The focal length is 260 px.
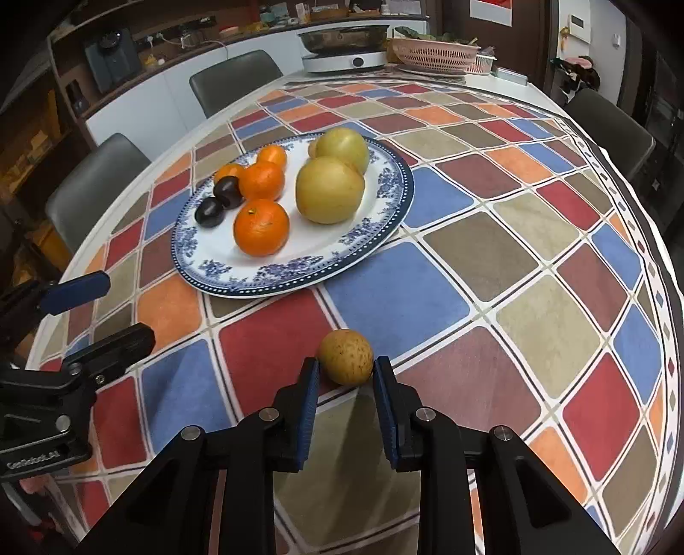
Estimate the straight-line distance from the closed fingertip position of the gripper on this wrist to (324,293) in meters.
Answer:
0.05

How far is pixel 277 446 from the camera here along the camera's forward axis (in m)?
0.07

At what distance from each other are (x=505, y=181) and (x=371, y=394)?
22.9 centimetres

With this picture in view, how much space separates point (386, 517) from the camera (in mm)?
91

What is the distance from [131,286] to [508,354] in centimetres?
31.0

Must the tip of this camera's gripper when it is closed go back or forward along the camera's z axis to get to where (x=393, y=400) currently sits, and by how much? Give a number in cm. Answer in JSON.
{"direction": "back", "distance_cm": 4.2}

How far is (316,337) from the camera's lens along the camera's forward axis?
146 millimetres

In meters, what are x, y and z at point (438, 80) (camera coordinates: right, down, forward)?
(0.221, -0.512, 0.445)

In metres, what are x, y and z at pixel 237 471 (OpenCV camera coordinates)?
(-0.027, 0.045, 0.051)

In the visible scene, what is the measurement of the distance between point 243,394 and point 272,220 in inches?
4.25

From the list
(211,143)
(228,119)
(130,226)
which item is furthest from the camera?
(228,119)

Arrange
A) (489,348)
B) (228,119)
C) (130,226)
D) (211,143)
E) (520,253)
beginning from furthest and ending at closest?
(228,119) → (211,143) → (130,226) → (520,253) → (489,348)

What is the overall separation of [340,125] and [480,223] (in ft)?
0.77

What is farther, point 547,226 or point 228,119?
point 228,119

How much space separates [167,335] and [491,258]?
23.7cm

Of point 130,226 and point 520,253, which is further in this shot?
point 130,226

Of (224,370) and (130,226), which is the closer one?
(224,370)

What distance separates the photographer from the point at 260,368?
0.14 meters

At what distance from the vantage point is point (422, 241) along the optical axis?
0.573ft

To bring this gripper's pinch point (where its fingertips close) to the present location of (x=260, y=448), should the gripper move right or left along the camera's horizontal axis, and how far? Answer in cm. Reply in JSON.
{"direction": "left", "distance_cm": 2.5}

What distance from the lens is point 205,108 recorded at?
585 mm

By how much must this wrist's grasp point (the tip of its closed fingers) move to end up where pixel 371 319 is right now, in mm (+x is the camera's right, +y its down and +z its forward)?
(14, -22, 19)

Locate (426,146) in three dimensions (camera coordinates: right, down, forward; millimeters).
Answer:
(89, -162, 247)

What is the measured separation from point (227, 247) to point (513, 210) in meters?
0.24

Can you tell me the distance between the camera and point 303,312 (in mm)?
156

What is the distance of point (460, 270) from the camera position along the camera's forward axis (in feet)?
0.52

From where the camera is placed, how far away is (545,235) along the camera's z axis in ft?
0.55
